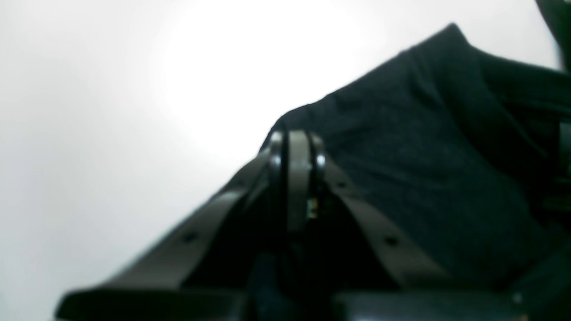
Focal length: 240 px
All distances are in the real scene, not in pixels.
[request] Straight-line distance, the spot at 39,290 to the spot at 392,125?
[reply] 21.6 centimeters
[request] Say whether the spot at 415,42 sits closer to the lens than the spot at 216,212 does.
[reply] No
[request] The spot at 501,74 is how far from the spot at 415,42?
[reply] 6.4 centimeters
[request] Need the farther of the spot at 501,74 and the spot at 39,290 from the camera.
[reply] The spot at 501,74
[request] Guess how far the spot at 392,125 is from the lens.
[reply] 15.6 centimeters
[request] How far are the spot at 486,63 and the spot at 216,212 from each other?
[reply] 20.0 centimeters
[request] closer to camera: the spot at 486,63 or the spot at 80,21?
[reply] The spot at 80,21
